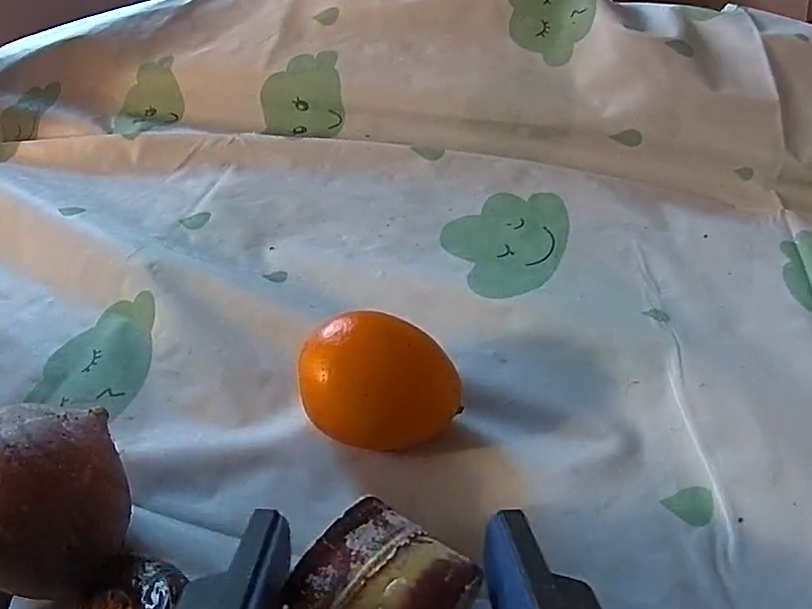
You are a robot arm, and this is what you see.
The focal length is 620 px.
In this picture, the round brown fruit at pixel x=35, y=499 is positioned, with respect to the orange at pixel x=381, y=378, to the left.
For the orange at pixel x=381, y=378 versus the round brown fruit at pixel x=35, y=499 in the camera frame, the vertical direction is up.
